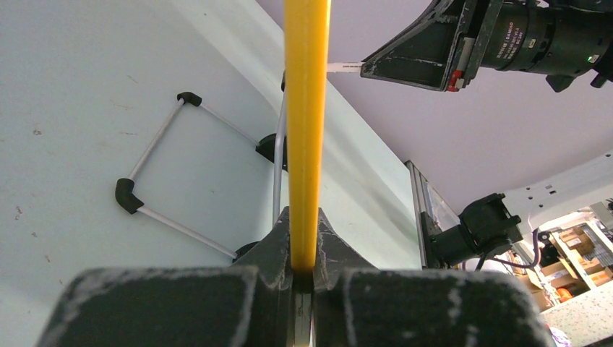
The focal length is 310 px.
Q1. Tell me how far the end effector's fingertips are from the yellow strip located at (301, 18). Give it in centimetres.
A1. I estimate 11.0 centimetres.

